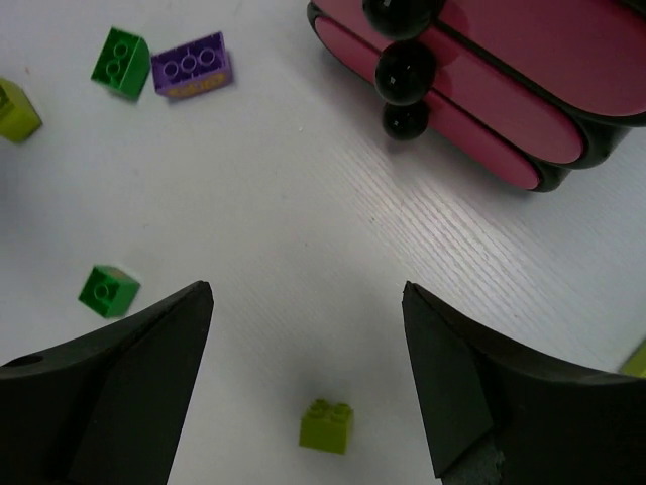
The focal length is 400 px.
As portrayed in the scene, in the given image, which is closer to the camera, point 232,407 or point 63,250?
point 232,407

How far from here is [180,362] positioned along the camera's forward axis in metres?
0.117

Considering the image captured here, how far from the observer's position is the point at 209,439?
1.004 ft

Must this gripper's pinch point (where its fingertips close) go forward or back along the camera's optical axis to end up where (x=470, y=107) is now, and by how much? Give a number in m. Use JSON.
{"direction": "forward", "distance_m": 0.057}

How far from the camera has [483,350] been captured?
0.085 m

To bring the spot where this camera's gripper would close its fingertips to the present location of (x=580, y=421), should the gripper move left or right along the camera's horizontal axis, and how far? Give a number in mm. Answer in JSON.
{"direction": "right", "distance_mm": 40}

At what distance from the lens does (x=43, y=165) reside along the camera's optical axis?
14.01 inches

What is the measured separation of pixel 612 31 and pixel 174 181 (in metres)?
0.298

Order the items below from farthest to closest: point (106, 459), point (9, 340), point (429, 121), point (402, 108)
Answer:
point (9, 340) > point (429, 121) > point (402, 108) > point (106, 459)

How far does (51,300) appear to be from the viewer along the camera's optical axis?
0.345 meters

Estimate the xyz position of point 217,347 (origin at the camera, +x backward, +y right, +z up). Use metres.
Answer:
(-0.310, -0.083, -0.077)

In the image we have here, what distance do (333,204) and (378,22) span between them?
162mm

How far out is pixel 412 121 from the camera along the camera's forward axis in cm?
24.7

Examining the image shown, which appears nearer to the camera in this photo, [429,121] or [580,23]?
[580,23]

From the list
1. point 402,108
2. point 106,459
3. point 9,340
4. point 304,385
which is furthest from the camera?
point 9,340

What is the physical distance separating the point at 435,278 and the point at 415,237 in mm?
32

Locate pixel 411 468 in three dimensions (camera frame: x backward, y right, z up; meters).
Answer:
(-0.274, 0.061, -0.153)

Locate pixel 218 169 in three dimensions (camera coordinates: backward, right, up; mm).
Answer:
(-319, -85, 64)

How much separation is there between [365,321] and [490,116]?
0.157 meters

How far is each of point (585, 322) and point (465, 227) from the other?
98mm

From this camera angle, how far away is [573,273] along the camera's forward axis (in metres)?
0.260

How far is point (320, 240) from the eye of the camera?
29.7 centimetres

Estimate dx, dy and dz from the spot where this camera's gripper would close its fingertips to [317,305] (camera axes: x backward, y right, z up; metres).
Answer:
(-0.146, 0.002, -0.026)

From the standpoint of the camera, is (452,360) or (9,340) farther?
(9,340)

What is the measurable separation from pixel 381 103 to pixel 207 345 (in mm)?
229

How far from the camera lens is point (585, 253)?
0.850 feet

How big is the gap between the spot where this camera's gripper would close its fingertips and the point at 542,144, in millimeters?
135
